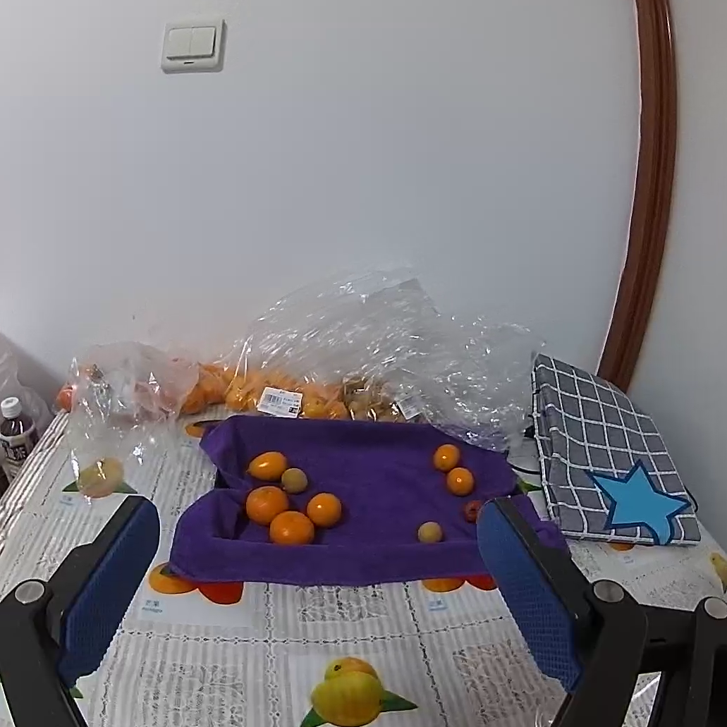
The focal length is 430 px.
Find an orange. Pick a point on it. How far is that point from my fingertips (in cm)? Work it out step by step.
Where the fingertips would meet: at (318, 494), depth ≈ 13.1 cm
Orange: at (292, 527), depth ≈ 37.6 cm
Ahead = object depth - fingertip depth = 37.6 - 13.1 = 24.5 cm
Right of the fingertips ≈ -2.4 cm
Down from the fingertips ≈ 9.7 cm
Total distance = √(ahead² + right² + down²) = √(24.5² + (-2.4)² + 9.7²) = 26.5 cm
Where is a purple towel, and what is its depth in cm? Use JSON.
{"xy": [382, 473], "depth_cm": 50.3}
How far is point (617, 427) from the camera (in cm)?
54.2
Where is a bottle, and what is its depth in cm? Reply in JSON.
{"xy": [17, 432], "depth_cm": 48.9}
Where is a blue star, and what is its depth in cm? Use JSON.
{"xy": [637, 502], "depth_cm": 43.1}
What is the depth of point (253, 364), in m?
0.611
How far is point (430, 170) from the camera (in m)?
0.582
